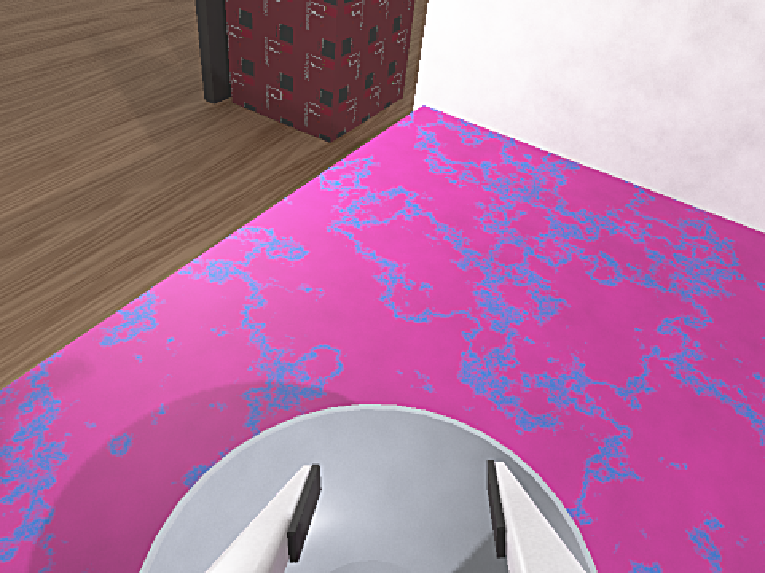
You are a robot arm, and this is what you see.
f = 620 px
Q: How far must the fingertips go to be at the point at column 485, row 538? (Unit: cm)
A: 16.1 cm.
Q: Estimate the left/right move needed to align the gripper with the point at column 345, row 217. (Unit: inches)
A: Left 2.7 in.
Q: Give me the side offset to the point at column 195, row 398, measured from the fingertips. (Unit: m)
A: Left 0.131 m.
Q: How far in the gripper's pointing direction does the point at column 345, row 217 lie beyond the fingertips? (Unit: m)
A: 0.371 m.
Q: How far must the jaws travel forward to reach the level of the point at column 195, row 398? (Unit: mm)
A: 189 mm.
